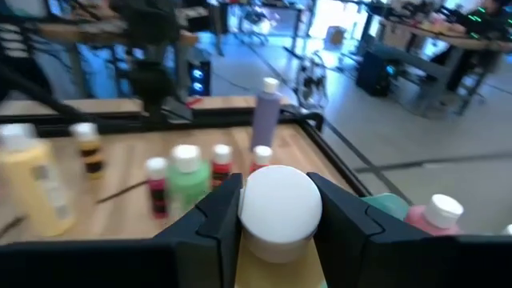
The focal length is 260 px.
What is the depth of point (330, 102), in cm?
303.6
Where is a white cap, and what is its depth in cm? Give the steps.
Location: (279, 199)
Opposite edges: (270, 262), (288, 166)
Apparent span = sqrt((288 - 270)^2 + (262 - 166)^2) = 98 px
Actual span: about 3.4 cm
Distance from the camera = focal length * actual span / apparent span = 260 * 3.4 / 98 = 9.0 cm
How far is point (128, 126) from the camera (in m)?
0.581
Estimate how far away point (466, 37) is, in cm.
264.2
